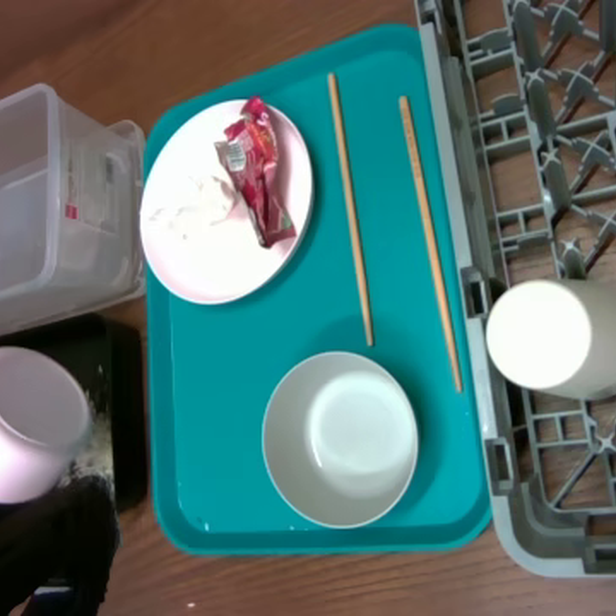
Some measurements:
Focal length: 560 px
Question: Sideways distance, fingertips to the small white cup? Use cm. Roughly is fine.
Answer: Right by 10cm.

Question: How far ahead along the tool axis is the small white cup from the TCP? Use cm. Roughly is fine.
Answer: 17cm.

